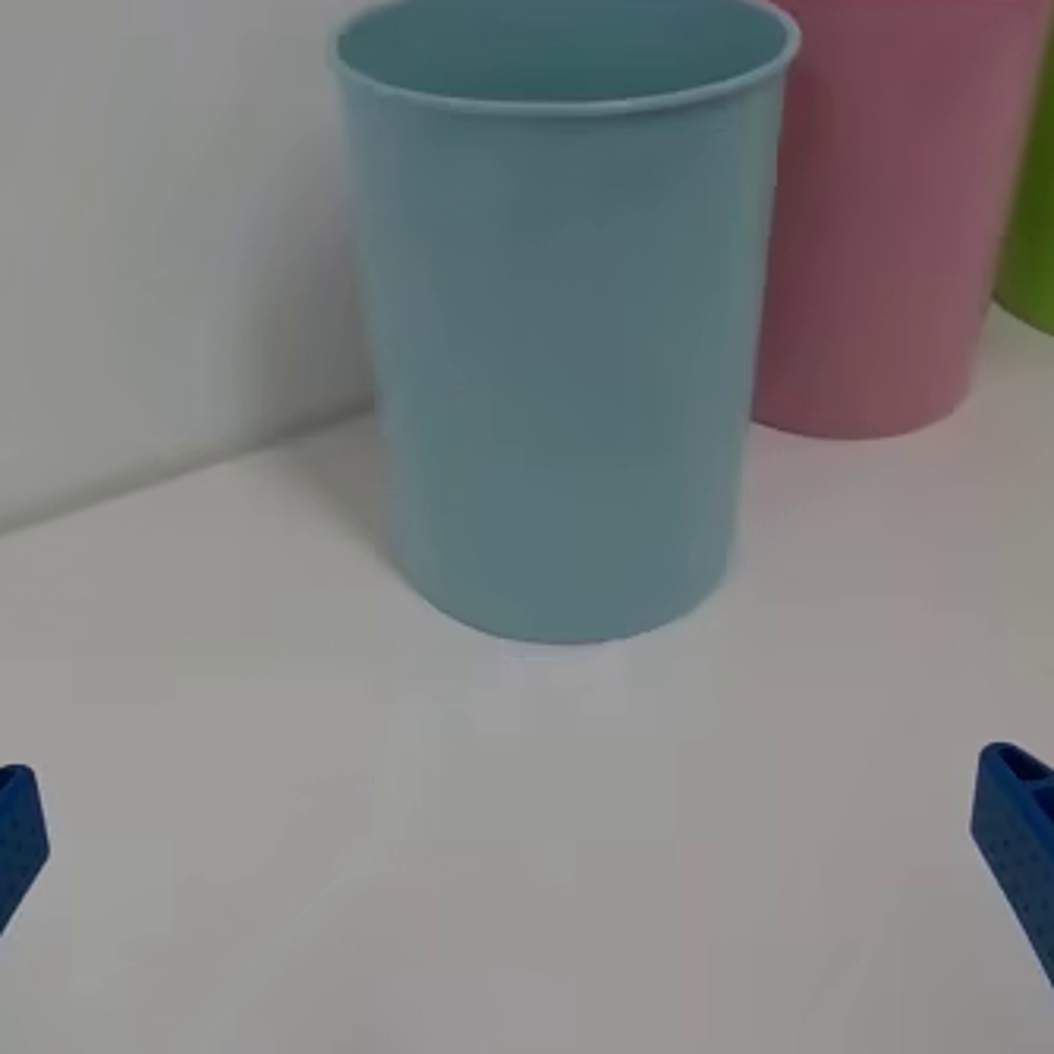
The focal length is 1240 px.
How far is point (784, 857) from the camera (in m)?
0.406
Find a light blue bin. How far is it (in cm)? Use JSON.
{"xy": [561, 316], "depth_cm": 40.8}
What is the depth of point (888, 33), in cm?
49.4
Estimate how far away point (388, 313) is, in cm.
44.5
